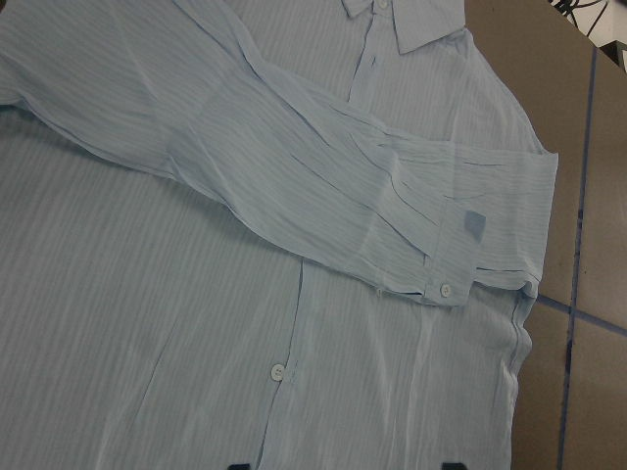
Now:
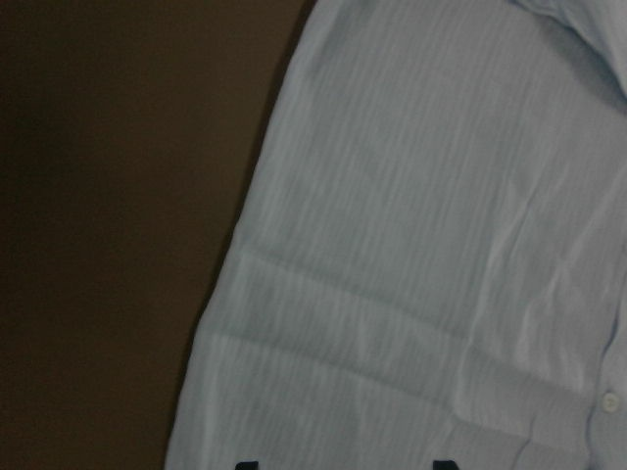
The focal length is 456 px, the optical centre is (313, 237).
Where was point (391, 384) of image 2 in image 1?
out of view
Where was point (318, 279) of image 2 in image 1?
out of view
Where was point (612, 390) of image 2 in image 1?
out of view
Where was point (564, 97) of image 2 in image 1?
[198, 247]
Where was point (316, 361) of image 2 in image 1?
out of view
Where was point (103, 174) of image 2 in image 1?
out of view
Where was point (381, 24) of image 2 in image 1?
out of view
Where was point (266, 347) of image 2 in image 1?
out of view
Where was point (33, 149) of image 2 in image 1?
out of view
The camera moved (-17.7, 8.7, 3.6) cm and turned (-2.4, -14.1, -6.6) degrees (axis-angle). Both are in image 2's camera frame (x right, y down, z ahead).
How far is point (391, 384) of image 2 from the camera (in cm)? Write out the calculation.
Match in image 1: out of view, so can't triangulate
Estimated depth ≈ 26.8 cm
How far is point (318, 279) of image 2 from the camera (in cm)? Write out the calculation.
Match in image 1: out of view, so can't triangulate
Estimated depth ≈ 25.5 cm
